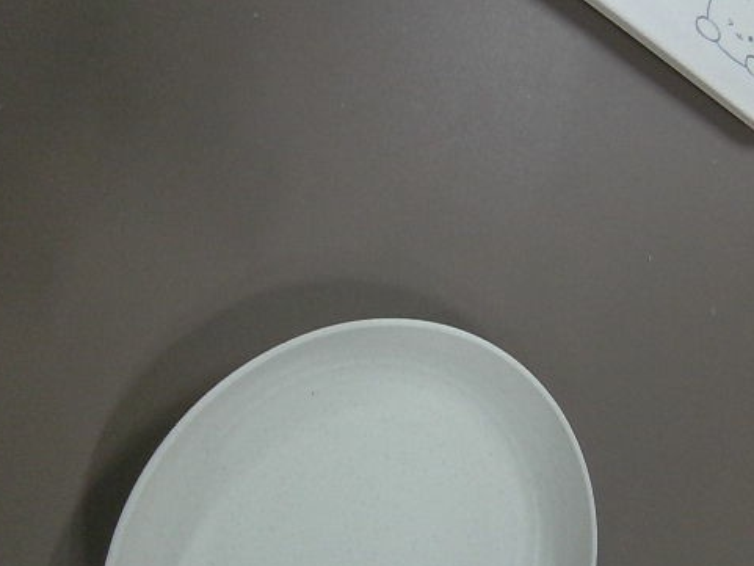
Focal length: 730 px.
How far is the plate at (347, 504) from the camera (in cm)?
32.6
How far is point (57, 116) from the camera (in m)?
0.253
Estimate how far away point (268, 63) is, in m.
0.289
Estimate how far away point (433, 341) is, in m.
0.323
